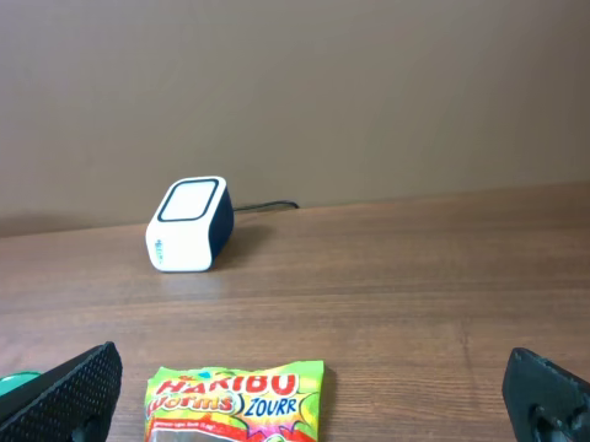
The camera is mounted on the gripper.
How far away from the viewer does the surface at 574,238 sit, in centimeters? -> 44.0 cm, roughly.
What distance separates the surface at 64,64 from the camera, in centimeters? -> That's 59.7 cm.
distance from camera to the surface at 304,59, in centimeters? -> About 54.2 cm.
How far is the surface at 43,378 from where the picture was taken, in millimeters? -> Its depth is about 75 mm.
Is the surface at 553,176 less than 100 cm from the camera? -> Yes
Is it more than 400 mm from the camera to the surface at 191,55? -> Yes
